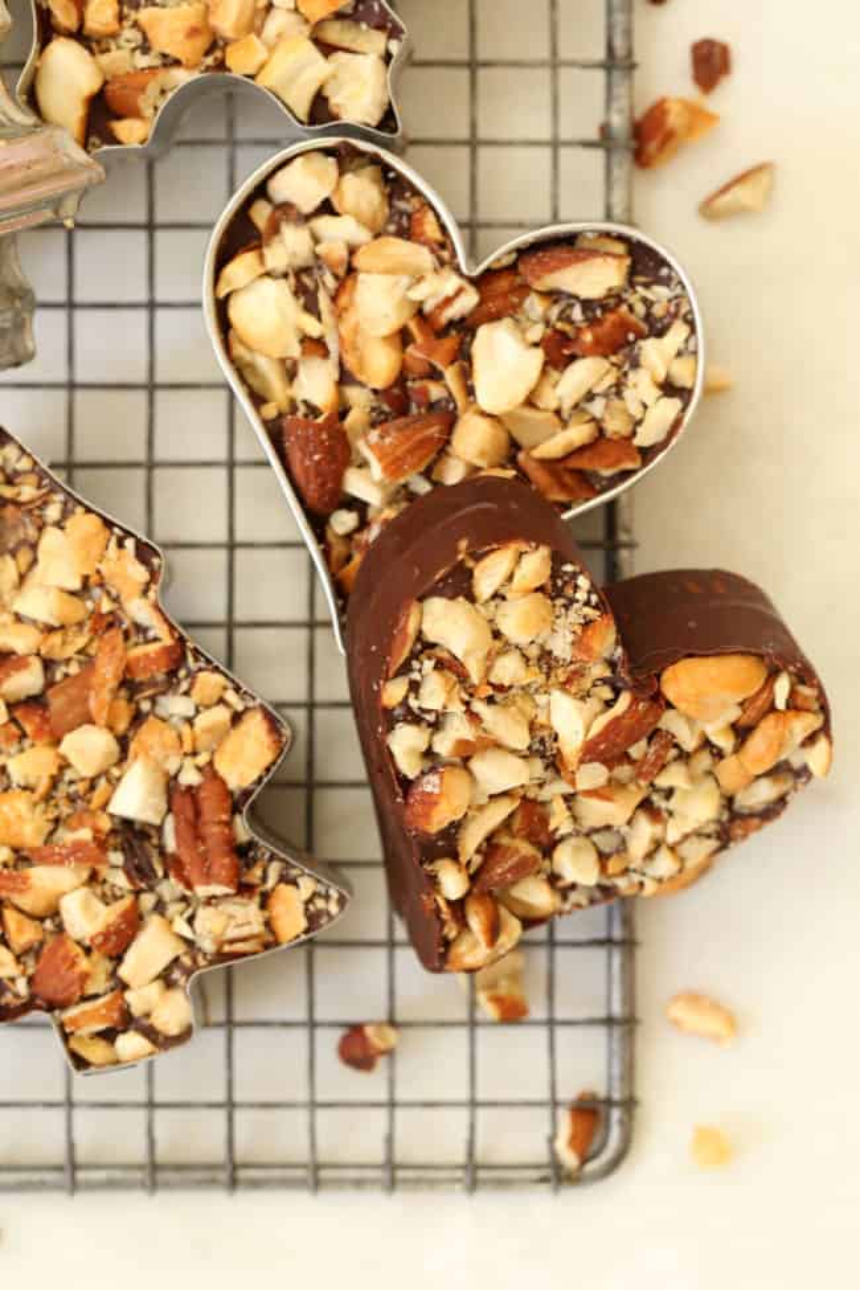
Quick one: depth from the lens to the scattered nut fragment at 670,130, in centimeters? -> 39.5 centimeters
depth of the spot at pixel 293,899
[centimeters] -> 37.6 centimeters
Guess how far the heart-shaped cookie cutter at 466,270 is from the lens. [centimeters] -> 37.1 centimeters
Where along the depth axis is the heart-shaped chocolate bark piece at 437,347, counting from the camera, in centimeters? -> 37.0 centimeters
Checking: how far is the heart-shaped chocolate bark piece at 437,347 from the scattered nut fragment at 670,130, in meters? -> 0.063 meters
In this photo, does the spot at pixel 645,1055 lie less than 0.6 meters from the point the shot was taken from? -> Yes
